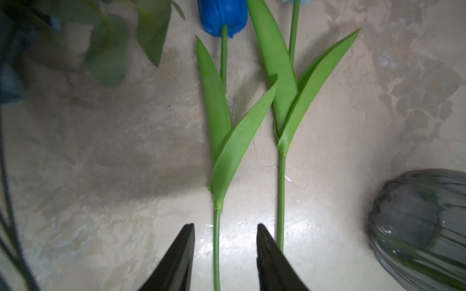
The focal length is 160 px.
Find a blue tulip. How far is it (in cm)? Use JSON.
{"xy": [219, 12], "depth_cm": 10.4}
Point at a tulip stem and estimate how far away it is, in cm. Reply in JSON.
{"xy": [225, 26], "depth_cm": 11.2}
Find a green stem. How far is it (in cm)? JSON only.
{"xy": [295, 12], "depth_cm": 12.9}
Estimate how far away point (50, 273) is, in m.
0.121
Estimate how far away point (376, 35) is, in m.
0.150
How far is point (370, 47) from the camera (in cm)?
14.9
